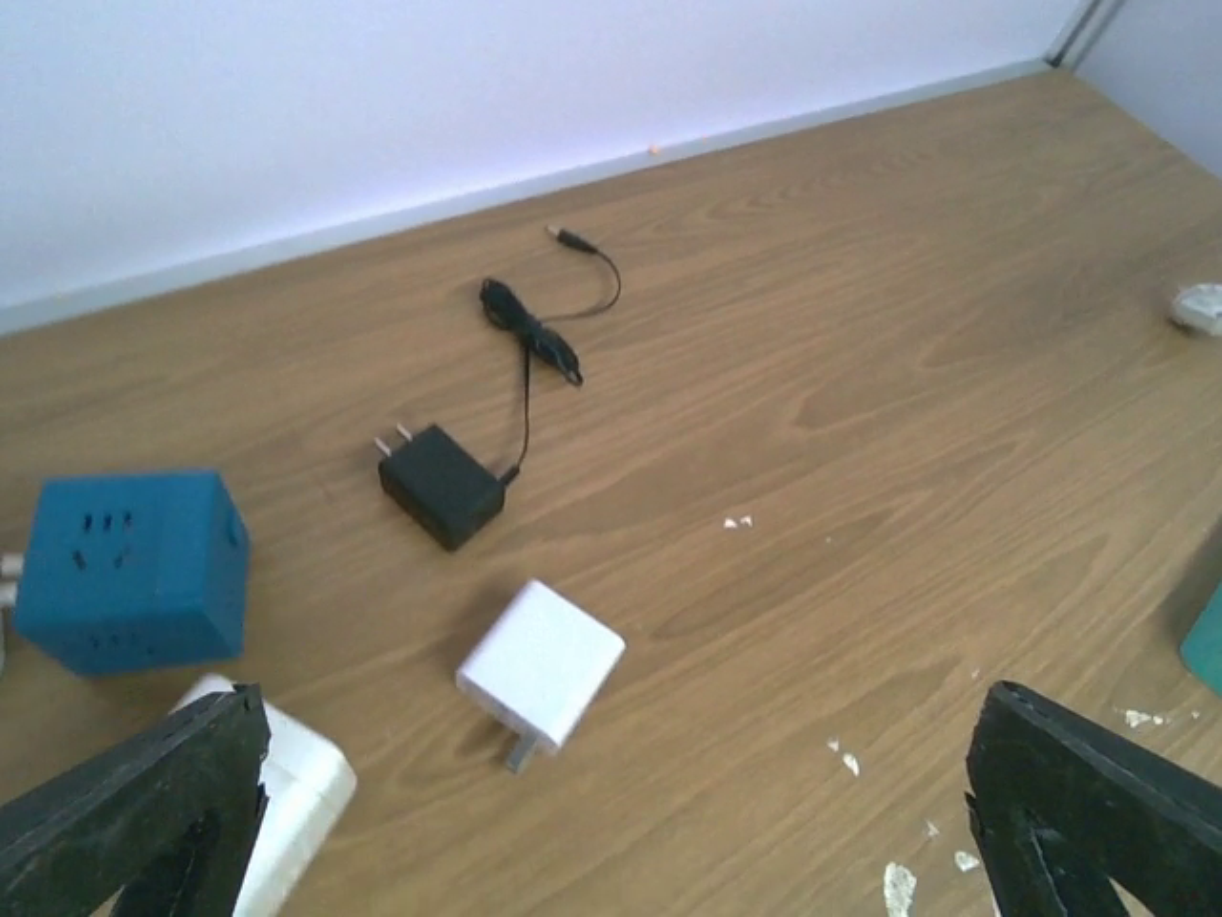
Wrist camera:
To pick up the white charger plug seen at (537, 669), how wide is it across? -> Roughly 0.049 m.
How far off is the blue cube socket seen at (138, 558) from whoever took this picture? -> Roughly 0.260 m.
